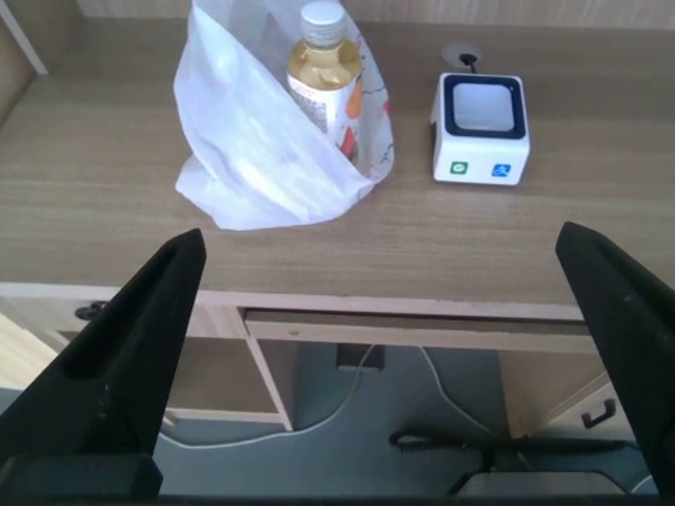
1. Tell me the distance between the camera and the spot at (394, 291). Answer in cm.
45.0 cm
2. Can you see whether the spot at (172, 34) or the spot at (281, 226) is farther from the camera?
The spot at (172, 34)
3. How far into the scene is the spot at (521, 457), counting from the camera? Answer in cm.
103.6 cm
